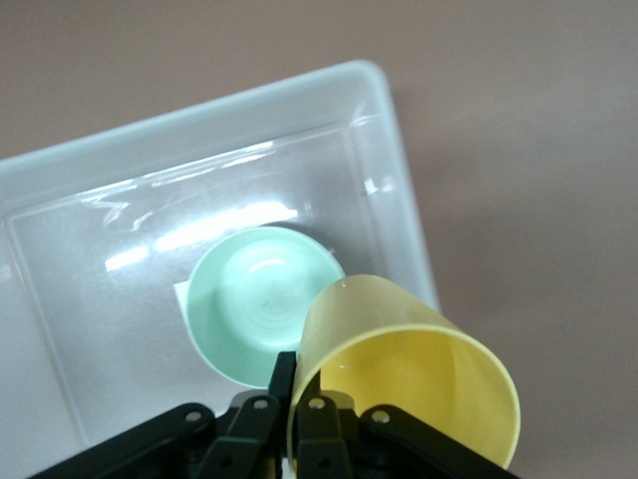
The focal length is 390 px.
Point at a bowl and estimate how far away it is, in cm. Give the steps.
Pixel: (258, 299)
Edge pixels: (210, 364), (294, 231)
Span in pixels = sqrt((294 - 210)^2 + (364 - 231)^2) = 157 px
Real span: about 11.9 cm
Depth = focal length * real span / span in pixels = 390 * 11.9 / 157 = 29.6 cm
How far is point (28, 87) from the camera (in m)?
0.30
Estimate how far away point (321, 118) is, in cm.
29.0
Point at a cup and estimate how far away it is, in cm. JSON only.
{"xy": [418, 389], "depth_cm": 18.0}
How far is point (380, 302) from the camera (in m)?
0.14
